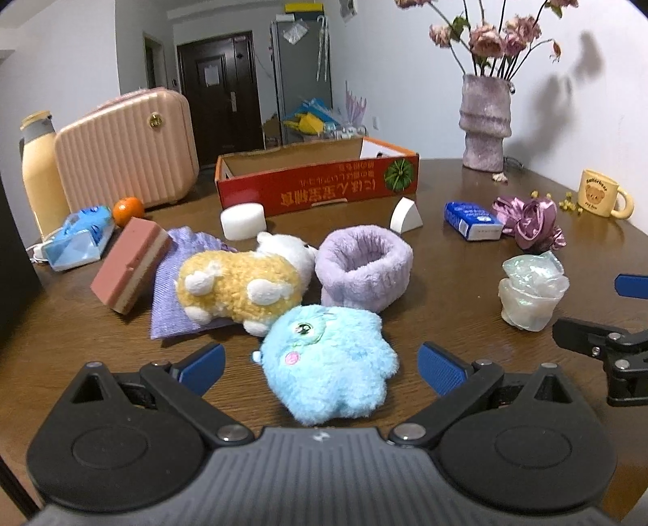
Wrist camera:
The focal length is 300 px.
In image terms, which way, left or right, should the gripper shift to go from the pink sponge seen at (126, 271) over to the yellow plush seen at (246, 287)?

right

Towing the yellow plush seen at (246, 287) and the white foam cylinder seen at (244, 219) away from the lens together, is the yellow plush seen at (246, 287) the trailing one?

yes

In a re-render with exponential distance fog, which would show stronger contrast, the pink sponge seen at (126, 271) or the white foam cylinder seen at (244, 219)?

the pink sponge

